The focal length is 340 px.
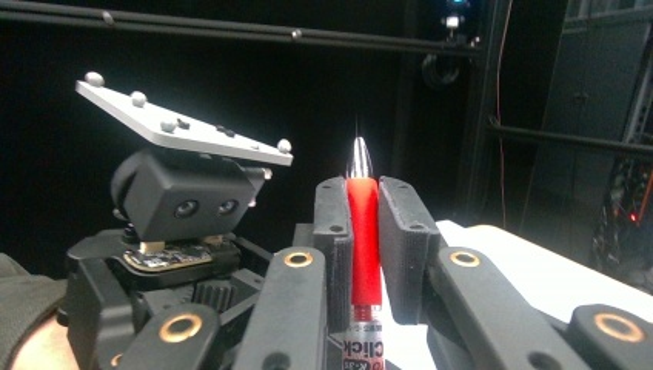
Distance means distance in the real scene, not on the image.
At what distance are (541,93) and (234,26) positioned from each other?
110.3cm

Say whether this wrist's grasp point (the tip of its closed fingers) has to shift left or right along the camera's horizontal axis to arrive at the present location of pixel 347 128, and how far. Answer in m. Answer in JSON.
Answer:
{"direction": "right", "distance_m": 0.061}

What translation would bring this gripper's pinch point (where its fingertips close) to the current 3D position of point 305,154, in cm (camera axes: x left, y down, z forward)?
(8.4, -10.9, 103.5)

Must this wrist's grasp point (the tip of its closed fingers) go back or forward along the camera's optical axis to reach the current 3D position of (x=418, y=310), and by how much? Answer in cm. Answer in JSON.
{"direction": "back", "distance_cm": 3.2}

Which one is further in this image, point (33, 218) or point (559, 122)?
point (559, 122)

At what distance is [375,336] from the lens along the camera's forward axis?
0.286 feet

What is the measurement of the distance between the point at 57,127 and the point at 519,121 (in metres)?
1.518

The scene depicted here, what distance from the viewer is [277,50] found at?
3.375ft

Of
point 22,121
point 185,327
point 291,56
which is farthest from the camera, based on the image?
point 291,56

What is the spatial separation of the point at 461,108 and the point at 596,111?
465 mm

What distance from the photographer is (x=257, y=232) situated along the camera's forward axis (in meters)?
1.138

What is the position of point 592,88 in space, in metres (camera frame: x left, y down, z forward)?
(-0.970, -0.354, 1.217)

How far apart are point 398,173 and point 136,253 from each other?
123.5 cm

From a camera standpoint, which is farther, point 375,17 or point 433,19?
point 433,19

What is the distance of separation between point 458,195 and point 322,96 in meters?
0.746

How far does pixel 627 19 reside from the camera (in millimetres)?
1144

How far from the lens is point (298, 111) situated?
1.100 meters

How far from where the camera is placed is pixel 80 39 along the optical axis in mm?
829

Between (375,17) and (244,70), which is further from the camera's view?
(375,17)

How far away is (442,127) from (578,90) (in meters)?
0.502

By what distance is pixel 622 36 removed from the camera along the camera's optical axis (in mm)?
1151

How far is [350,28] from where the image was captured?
1117 mm

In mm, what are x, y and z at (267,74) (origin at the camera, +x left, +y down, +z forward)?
(187, -341, 1033)

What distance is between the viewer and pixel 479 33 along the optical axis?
4.232 ft

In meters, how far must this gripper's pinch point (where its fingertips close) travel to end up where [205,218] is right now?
0.078

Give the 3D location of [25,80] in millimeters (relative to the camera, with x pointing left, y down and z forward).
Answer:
(734, -253, 807)

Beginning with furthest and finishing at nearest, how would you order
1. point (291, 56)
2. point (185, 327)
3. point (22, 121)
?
point (291, 56) > point (22, 121) > point (185, 327)
